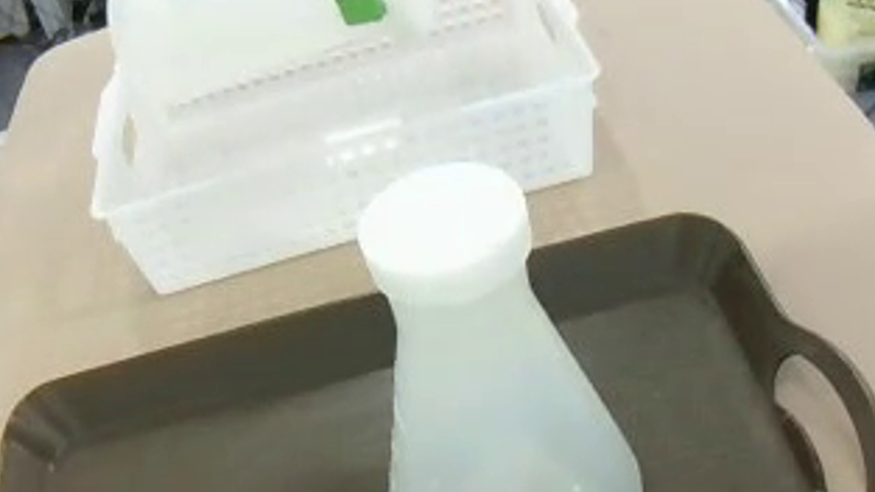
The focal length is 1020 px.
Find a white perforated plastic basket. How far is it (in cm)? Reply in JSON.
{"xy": [269, 169], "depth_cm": 51.8}
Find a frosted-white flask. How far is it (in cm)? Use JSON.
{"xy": [512, 462], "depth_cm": 34.2}
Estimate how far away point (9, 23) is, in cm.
282.5
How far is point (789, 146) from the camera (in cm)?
57.5
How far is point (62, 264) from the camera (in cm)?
61.3
